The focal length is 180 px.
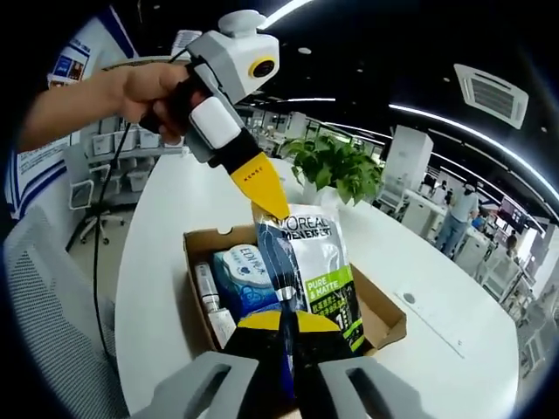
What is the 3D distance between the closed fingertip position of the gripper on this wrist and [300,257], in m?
0.032

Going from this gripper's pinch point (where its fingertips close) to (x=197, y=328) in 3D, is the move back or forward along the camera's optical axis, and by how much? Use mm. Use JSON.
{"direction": "forward", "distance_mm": 90}

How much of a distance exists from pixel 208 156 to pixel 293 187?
86.9 centimetres

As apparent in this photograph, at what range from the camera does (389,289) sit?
0.401 m

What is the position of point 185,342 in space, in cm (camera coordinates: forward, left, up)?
(19.0, 14.4, -16.6)

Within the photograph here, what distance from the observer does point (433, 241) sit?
2305 millimetres

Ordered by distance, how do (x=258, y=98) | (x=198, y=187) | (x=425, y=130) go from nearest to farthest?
(x=198, y=187)
(x=425, y=130)
(x=258, y=98)

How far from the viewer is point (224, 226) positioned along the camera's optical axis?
0.483 m

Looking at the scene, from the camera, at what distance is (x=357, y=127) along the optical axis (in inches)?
204.06

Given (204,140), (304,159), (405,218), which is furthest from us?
(405,218)

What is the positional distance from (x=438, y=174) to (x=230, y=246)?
685.3 centimetres

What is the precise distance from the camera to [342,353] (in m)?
0.059

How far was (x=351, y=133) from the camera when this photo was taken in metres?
5.544

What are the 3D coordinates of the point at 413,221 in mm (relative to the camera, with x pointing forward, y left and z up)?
(2583, -2105, 51)

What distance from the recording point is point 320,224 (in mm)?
146

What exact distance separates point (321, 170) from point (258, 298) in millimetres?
417

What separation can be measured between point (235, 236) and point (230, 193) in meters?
0.419

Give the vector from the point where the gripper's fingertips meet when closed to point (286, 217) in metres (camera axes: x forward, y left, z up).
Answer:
(0.004, 0.013, 0.060)

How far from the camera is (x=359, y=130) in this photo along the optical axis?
17.477 ft

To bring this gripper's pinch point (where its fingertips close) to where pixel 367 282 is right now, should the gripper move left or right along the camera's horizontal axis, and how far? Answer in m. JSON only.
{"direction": "right", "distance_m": 0.148}

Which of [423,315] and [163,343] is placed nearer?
[163,343]

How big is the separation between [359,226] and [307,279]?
2.153ft

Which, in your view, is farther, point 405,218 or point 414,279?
point 405,218

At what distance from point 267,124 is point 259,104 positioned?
0.900 m

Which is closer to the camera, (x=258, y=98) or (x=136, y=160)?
(x=136, y=160)

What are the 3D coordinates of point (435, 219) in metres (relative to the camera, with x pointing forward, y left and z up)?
(2.484, -2.587, 0.084)

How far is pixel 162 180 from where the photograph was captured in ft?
2.229
